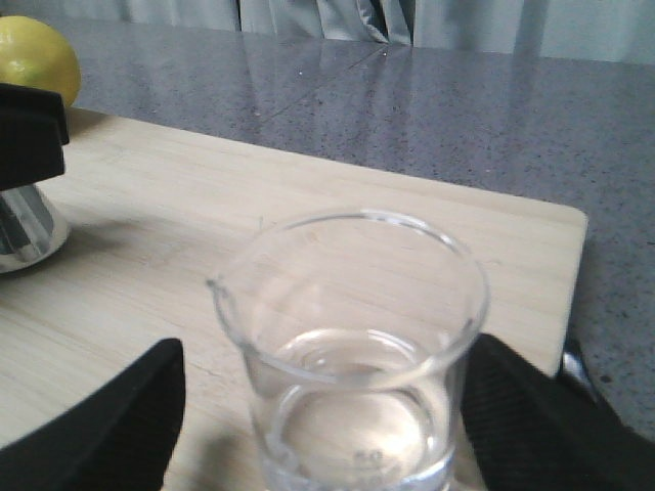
| d_depth(the spot at (x=522, y=168), the spot at (x=585, y=331)) | 0.112 m |
| distance the spot at (x=87, y=283) to the spot at (x=585, y=331) | 0.186 m |
| farther of the spot at (x=220, y=276) and the spot at (x=72, y=425) | the spot at (x=220, y=276) |
| depth to the spot at (x=168, y=163) | 0.276 m |
| the spot at (x=87, y=283) observed depth | 0.192 m |
